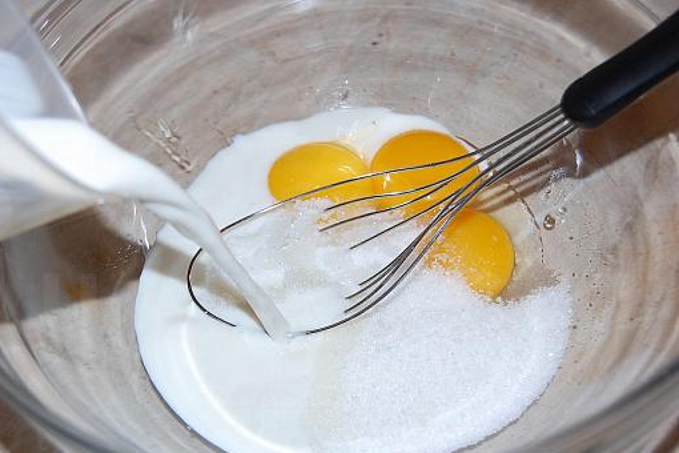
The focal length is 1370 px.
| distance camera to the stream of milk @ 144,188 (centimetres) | 40.1 |
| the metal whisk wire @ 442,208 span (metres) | 0.145 |
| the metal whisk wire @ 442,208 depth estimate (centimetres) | 50.1 |
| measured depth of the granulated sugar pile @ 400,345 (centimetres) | 46.4 |
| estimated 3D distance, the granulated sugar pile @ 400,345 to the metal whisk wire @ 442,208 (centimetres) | 6.4 |
